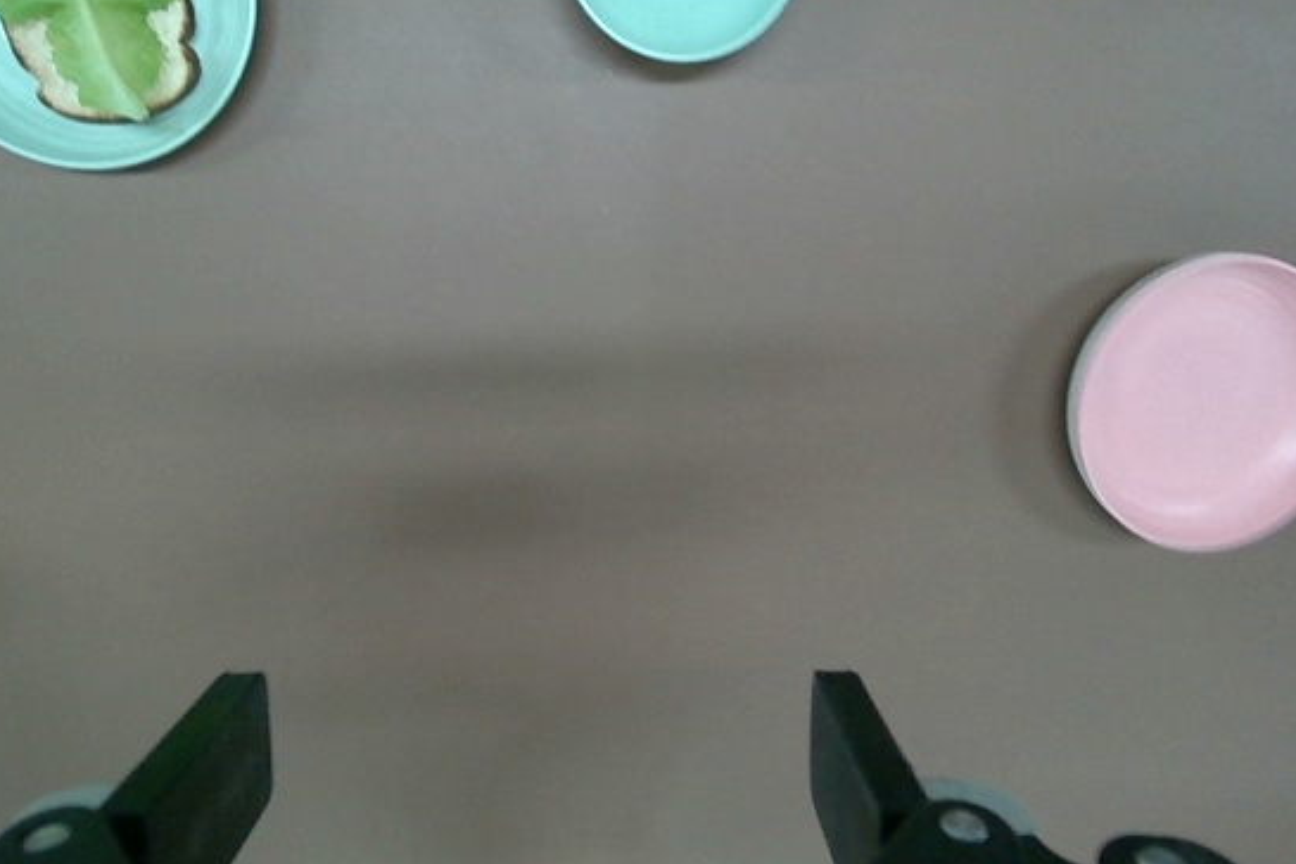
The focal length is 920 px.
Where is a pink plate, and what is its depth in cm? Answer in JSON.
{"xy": [1214, 376], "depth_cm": 61.3}
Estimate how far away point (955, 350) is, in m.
0.608
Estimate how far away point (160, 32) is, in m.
0.527
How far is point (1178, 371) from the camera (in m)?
0.611
